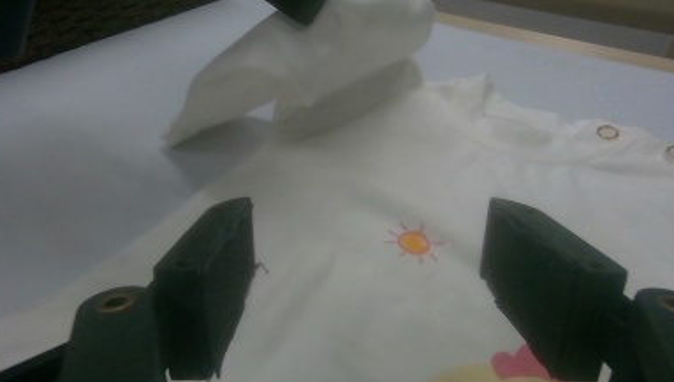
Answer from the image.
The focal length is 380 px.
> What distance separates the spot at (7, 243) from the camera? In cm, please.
approximately 20.2 cm
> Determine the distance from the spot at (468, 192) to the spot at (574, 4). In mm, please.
approximately 1563 mm
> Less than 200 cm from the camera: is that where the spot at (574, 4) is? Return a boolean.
true
